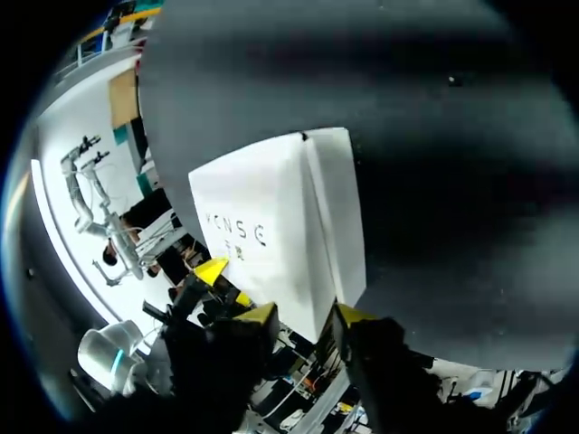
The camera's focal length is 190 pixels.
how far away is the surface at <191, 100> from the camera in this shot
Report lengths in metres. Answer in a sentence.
From the lens, the surface at <191, 100> is about 0.183 metres away.
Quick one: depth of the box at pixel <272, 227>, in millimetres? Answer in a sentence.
Along the camera's viewing axis, the box at pixel <272, 227> is 118 millimetres out.
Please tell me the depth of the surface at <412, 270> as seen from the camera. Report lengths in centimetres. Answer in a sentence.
Along the camera's viewing axis, the surface at <412, 270> is 13.1 centimetres out.
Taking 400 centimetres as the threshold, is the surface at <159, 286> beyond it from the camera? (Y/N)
N
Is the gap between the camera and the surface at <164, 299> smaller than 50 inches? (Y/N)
N
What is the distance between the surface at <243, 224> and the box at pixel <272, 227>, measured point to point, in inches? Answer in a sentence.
distance from the surface at <243, 224> to the box at pixel <272, 227> is roughly 1.4 inches
